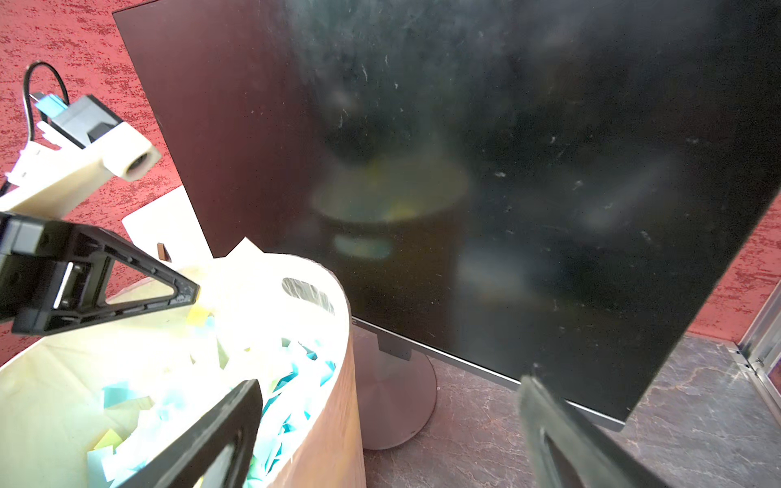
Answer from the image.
Need to align with the narrow yellow sticky note at (110, 439): what's my horizontal and vertical correction? (in cm) No need to be exact. Count right and down as positive.
[-26, +19]
What's the approach-axis offset to the narrow yellow sticky note at (110, 439) from the fingertips? (in cm) No need to be exact.
9
